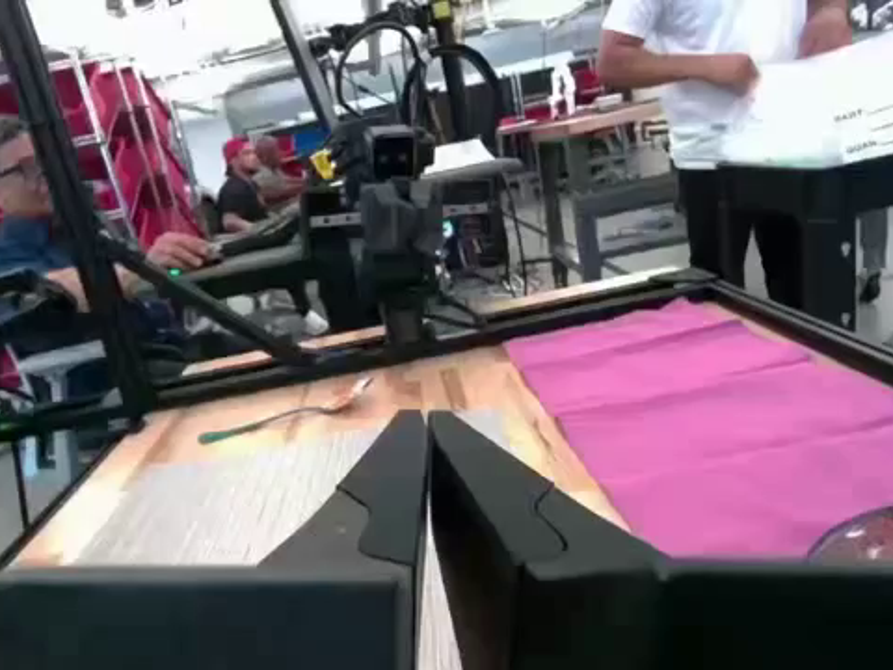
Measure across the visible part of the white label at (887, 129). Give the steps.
True size ≈ 10.9 cm
Endpoints: (880, 94), (892, 151)
Apparent size = sqrt((892 - 880)^2 + (151 - 94)^2) = 58 px
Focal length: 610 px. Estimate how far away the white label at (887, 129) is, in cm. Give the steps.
Depth = focal length * true size / apparent size = 610 * 10.9 / 58 = 114.6 cm
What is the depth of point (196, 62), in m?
3.824
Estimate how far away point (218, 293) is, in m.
1.182
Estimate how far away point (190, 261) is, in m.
1.230
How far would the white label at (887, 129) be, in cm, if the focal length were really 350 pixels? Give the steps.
Depth = focal length * true size / apparent size = 350 * 10.9 / 58 = 65.8 cm
